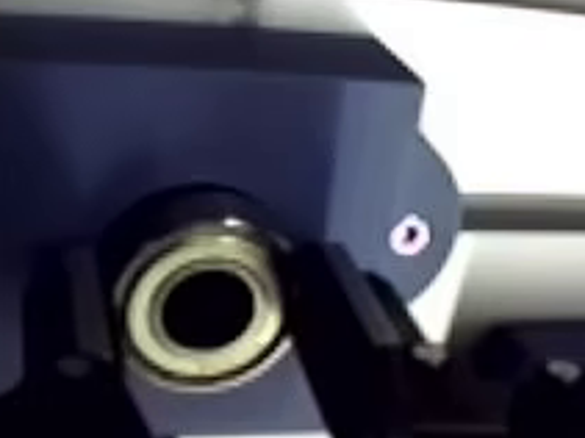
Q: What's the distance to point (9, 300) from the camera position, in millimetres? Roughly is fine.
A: Approx. 178 mm
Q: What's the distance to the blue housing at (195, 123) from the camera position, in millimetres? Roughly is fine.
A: Approx. 172 mm
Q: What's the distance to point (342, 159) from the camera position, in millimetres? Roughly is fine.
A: Approx. 183 mm
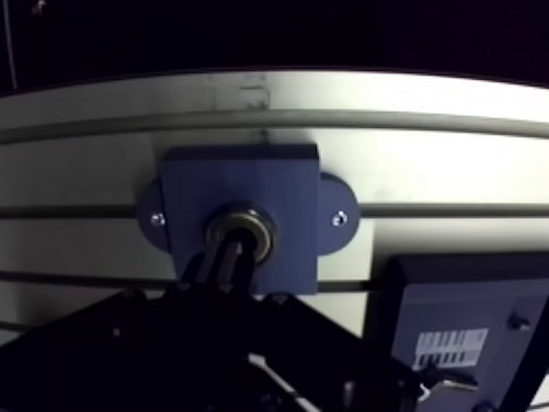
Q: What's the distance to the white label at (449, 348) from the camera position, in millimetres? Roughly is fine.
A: Approx. 254 mm
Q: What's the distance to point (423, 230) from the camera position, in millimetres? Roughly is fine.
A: Approx. 226 mm
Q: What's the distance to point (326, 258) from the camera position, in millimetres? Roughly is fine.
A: Approx. 236 mm
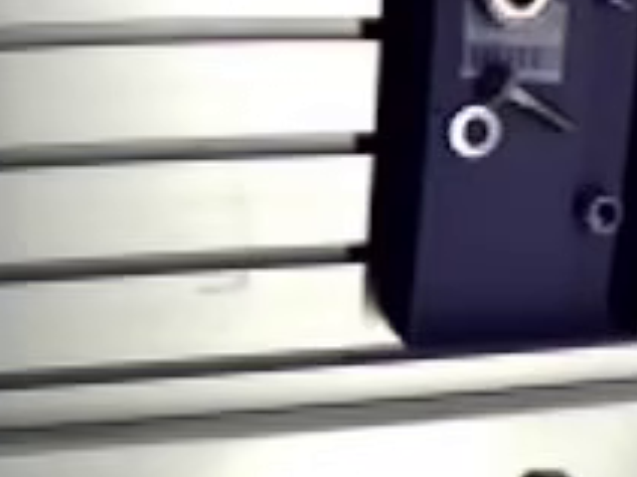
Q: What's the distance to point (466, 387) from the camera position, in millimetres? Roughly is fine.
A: Approx. 563 mm
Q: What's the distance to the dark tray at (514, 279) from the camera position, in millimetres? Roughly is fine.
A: Approx. 542 mm
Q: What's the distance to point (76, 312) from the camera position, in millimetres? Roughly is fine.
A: Approx. 488 mm
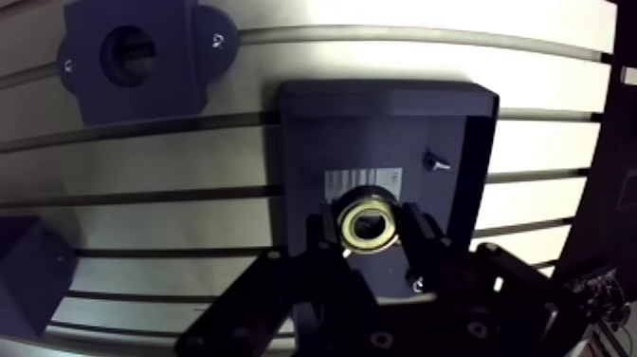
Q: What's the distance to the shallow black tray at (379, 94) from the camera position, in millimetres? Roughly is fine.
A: Approx. 182 mm
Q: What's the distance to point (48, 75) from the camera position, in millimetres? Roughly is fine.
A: Approx. 195 mm
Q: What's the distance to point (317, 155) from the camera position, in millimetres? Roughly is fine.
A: Approx. 221 mm
